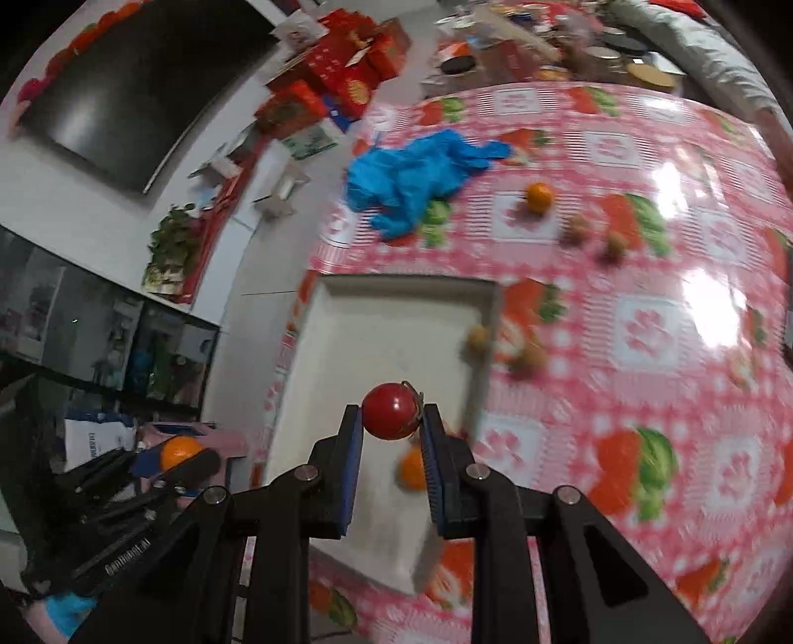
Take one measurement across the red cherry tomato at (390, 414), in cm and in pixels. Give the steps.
True size ≈ 2.3 cm
Opposite edges: (389, 382), (391, 440)
Size in pixels = √((391 − 389)² + (440 − 382)²) = 58 px
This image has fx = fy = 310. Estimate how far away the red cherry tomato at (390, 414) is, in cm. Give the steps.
Depth = focal length × true size / size in pixels = 310 × 2.3 / 58 = 12.3 cm
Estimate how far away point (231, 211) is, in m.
1.337
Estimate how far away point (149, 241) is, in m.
1.189
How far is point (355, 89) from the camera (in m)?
1.448
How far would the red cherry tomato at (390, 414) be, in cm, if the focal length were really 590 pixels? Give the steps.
Depth = focal length × true size / size in pixels = 590 × 2.3 / 58 = 23.4 cm
